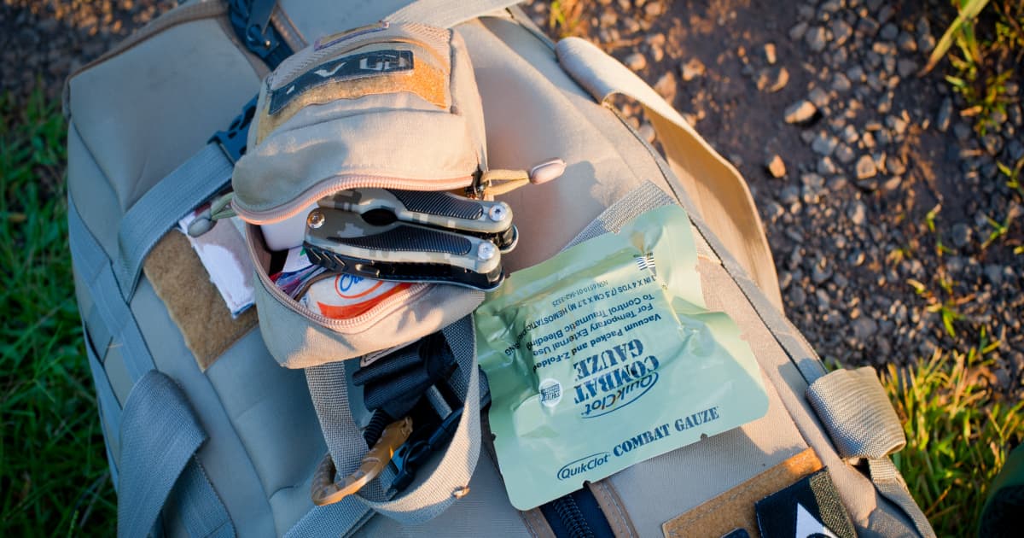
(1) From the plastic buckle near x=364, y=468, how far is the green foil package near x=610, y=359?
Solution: 5.1 inches
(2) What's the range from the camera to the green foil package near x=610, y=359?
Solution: 19.3 inches
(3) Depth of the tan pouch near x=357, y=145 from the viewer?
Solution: 18.0 inches
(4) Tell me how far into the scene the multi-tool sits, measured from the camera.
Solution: 18.7 inches
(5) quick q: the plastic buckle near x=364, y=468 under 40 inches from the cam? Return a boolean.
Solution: True
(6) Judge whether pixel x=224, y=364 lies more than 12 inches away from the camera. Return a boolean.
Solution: True
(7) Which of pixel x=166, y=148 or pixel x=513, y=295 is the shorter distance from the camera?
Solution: Pixel x=513, y=295
